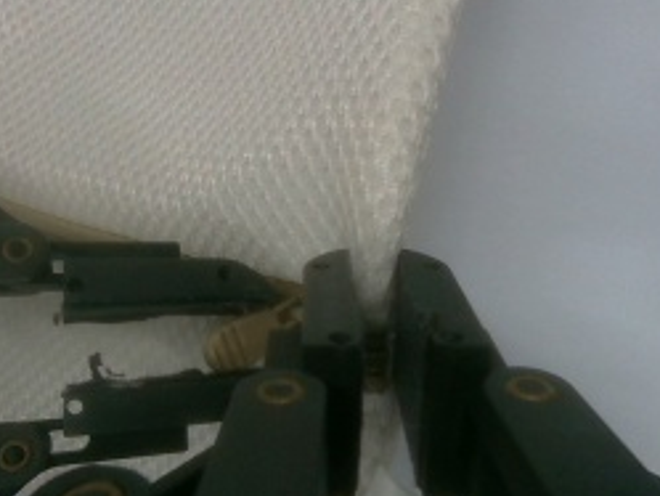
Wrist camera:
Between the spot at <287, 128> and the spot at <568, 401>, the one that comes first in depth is the spot at <568, 401>.
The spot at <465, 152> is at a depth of 16.6 cm.
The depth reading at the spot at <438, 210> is 16.8 cm.
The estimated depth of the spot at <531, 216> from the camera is 16.4 cm.
